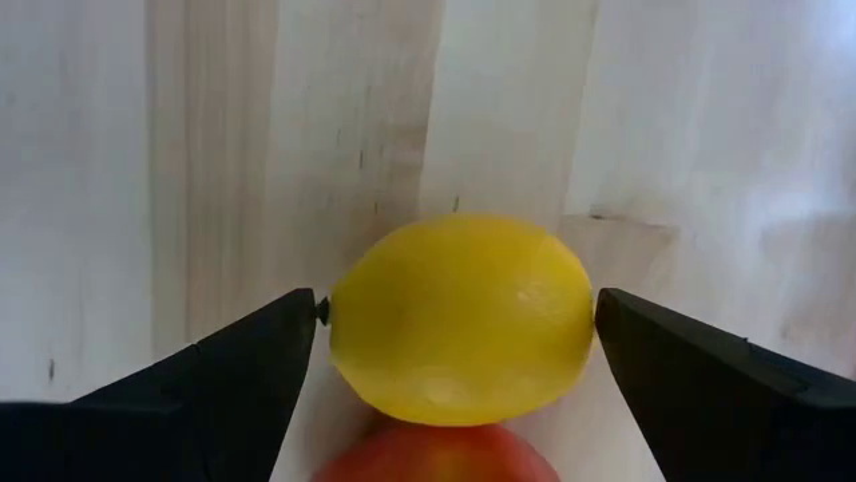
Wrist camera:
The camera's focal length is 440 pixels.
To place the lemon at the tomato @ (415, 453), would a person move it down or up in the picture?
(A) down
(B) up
A
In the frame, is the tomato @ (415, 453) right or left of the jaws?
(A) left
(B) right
A
